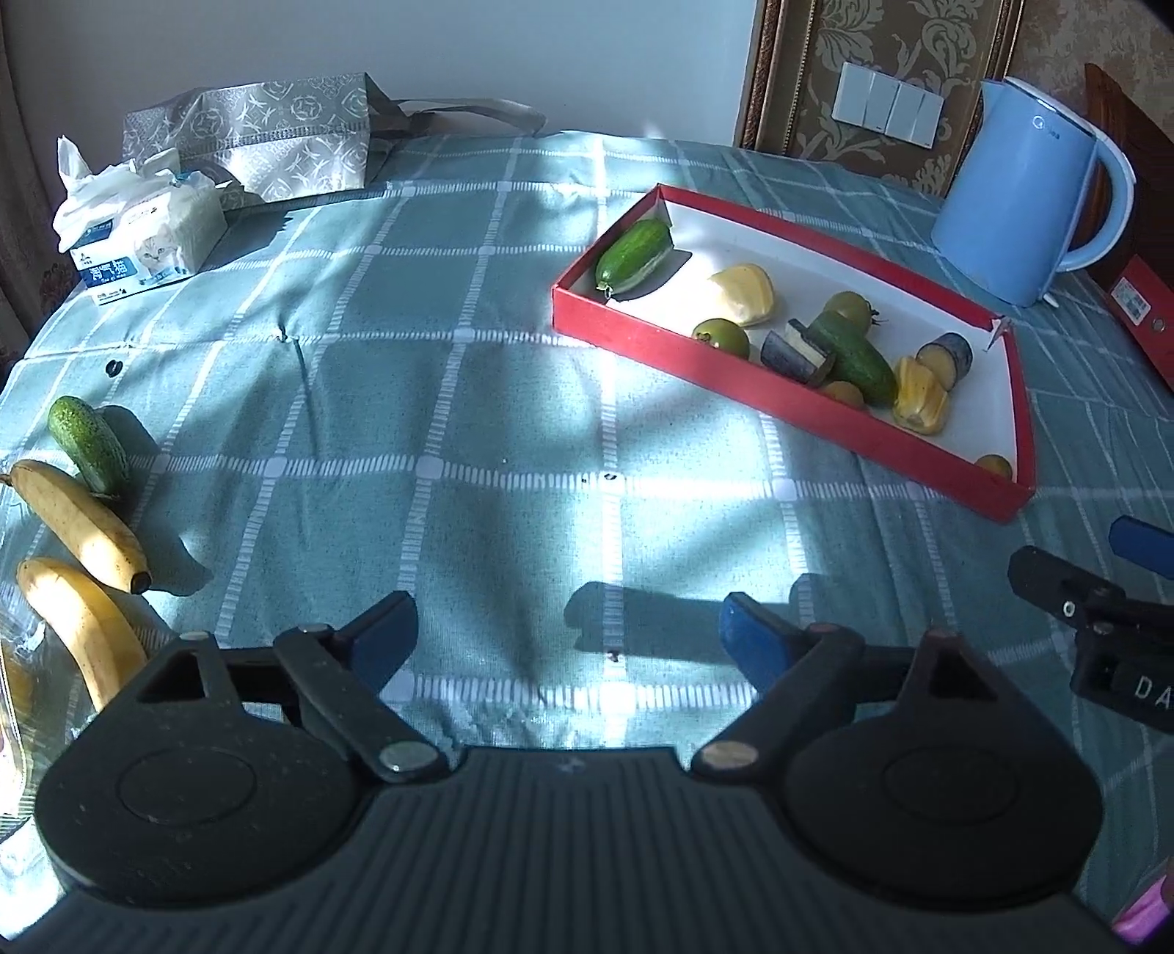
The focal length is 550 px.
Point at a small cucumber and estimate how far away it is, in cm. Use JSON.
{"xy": [633, 256], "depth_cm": 33.5}
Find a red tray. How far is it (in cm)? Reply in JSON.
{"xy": [650, 326], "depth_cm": 28.8}
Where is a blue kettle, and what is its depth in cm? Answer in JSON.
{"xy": [1004, 227], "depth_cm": 38.2}
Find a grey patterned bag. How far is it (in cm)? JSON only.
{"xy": [303, 137], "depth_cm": 40.6}
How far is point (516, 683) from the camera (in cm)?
20.1
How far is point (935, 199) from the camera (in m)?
0.558
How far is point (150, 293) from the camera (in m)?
0.365
